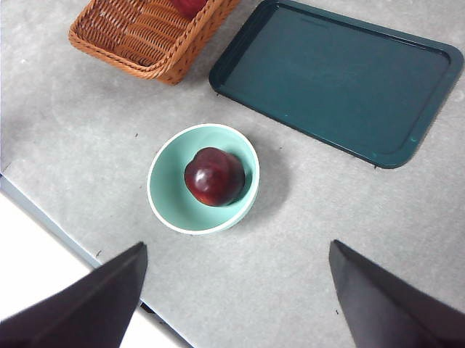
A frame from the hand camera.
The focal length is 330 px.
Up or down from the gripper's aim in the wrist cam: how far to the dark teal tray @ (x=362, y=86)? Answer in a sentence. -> Measured in the wrist cam image, the dark teal tray @ (x=362, y=86)'s vertical distance from the end effector's aim line is 2.8 centimeters up.
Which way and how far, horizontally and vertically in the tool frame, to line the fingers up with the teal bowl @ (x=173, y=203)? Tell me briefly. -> Shift 7.3 centimeters left and 9.2 centimeters down.
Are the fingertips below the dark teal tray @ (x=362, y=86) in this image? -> Yes.
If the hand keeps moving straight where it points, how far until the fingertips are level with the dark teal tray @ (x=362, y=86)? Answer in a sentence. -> The forward offset of the dark teal tray @ (x=362, y=86) from the gripper's fingertips along the tool axis is 28.5 centimeters.
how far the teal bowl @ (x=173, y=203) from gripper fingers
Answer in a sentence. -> Measured at the fingertips, my distance to the teal bowl @ (x=173, y=203) is 25.5 centimeters.
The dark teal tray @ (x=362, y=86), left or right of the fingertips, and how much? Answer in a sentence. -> The TCP must translate sideways to align with the dark teal tray @ (x=362, y=86), by 14.2 centimeters right.
